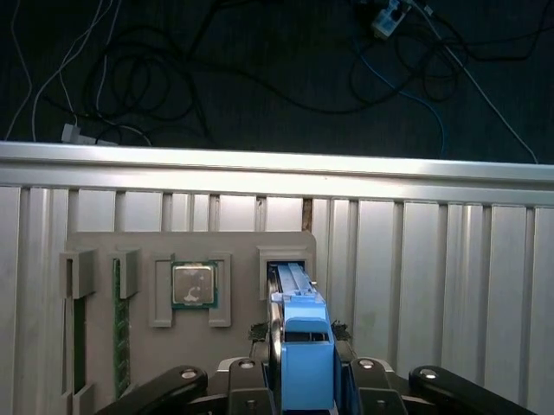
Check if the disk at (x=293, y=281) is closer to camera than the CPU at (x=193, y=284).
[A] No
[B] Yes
B
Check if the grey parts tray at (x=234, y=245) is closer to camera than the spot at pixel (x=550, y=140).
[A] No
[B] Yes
B
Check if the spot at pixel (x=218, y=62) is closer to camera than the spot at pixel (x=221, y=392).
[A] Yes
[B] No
B
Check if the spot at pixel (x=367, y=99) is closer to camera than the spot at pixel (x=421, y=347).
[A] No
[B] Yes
A
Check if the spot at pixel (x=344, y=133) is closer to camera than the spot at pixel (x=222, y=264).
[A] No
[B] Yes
A
